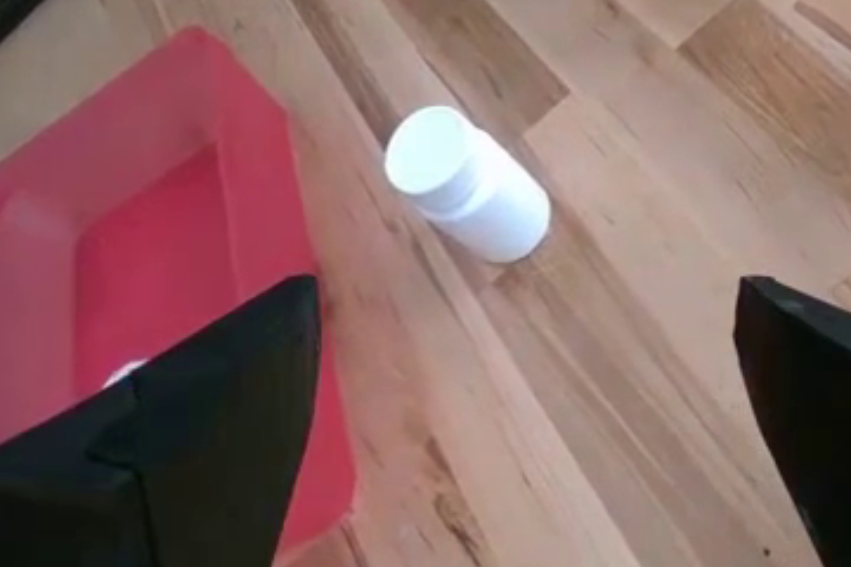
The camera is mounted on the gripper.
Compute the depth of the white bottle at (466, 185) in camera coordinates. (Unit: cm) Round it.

approx. 27 cm

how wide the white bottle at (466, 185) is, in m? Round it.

approx. 0.04 m

